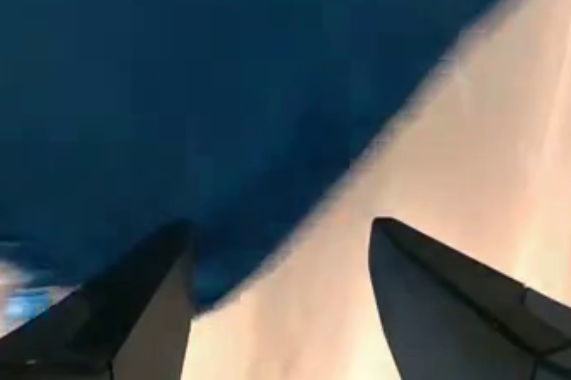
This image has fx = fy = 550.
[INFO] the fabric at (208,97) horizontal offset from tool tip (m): left: 0.02
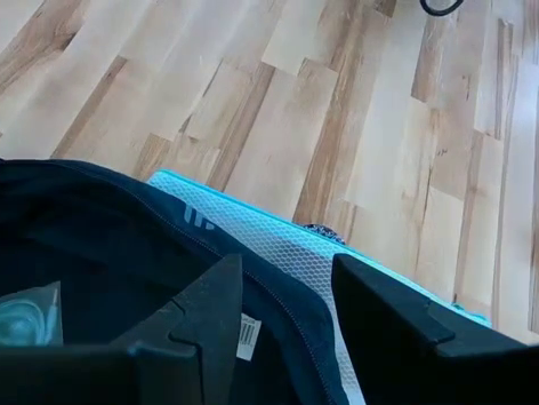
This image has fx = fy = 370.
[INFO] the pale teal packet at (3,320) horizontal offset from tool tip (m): left: 0.19
